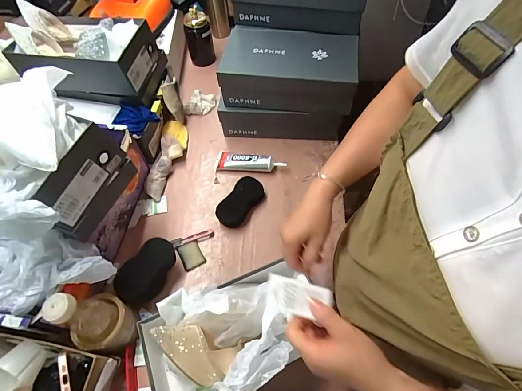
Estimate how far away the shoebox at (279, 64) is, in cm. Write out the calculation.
Edge pixels: (218, 65), (357, 78)
True span across the view ≈ 32.9 cm
Span in pixels = √((357 - 218)² + (78 - 65)²) = 140 px
Focal length ≈ 310 px
Distance from the camera = focal length × true span / span in pixels = 310 × 32.9 / 140 = 72.8 cm
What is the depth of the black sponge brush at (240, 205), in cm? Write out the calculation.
Edge pixels: (259, 181), (221, 223)
True span across the view ≈ 13.0 cm
Span in pixels = √((259 - 221)² + (223 - 181)²) = 57 px
Distance from the camera = focal length × true span / span in pixels = 310 × 13.0 / 57 = 70.7 cm
